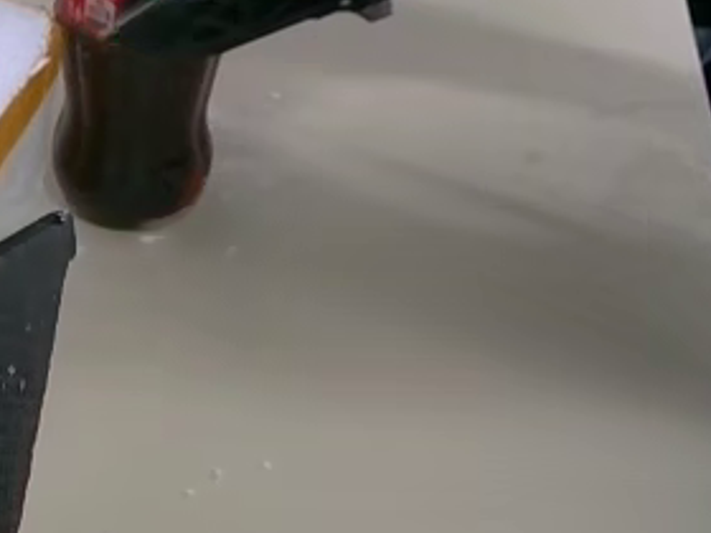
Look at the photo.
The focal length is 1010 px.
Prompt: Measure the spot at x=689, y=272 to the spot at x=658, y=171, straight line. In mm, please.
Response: 67 mm

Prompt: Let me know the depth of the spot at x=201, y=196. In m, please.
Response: 0.371 m

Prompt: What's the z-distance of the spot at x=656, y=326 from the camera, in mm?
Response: 365 mm

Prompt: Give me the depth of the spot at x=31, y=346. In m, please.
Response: 0.090 m

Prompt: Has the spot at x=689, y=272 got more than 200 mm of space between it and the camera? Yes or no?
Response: Yes

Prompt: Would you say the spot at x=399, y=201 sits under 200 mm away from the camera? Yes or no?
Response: No

